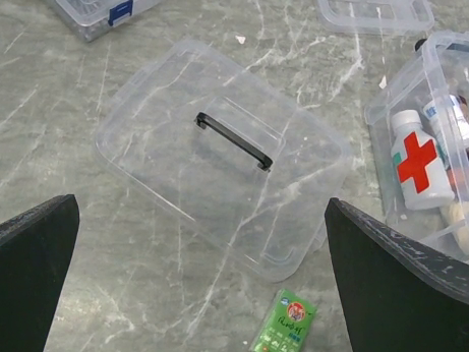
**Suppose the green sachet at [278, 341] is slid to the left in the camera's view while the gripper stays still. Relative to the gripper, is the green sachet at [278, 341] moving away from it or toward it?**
toward it

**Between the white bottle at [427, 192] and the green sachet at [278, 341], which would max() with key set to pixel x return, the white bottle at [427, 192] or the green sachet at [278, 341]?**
the white bottle

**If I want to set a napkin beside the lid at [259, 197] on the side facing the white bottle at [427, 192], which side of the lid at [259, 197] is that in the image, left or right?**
right

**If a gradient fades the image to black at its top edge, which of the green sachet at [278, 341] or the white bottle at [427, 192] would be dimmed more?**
the white bottle

